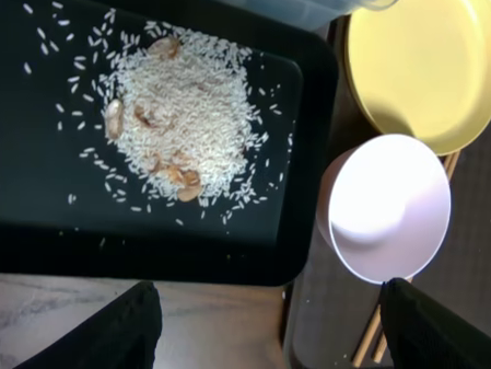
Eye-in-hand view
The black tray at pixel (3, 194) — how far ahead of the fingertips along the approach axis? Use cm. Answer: 12.6 centimeters.
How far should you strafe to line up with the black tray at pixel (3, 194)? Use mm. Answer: Left 169 millimeters.
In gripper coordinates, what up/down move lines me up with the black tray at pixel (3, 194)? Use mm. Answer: Down 40 millimeters.
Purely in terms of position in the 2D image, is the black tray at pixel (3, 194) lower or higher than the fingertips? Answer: Higher.
